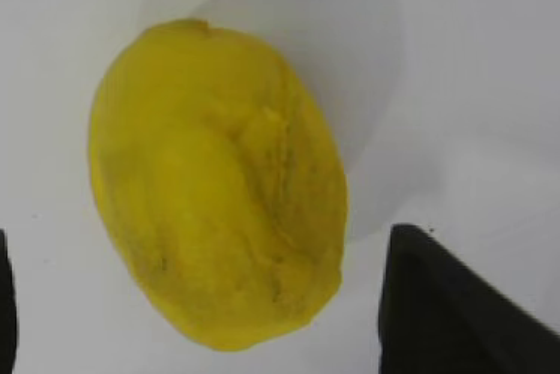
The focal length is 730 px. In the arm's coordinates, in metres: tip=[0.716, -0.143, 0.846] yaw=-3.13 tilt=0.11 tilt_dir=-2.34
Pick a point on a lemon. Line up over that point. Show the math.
Lemon: pixel (218, 183)
Where the gripper would land: (183, 211)
Offset right in the image ≈ 0.007 m
Offset up in the image ≈ 0.005 m
Image right, in the arm's axes = (cos(yaw), sin(yaw)) = (cos(-3.13), sin(-3.13)) = (-1.000, -0.012)
Image up, in the arm's axes = (-sin(yaw), cos(yaw)) = (0.012, -1.000)
Move = offset right × image right + offset up × image up = 0.007 × (-1.000, -0.012) + 0.005 × (0.012, -1.000) = (-0.007, -0.005) m
Target = tip + move = (0.716, -0.143) + (-0.007, -0.005) = (0.709, -0.148) m
Length of the move = √((-0.007)² + (-0.005)²) = 0.009 m
Lined up to begin with (within 0.02 m)? 0.009 < 0.02, so yes
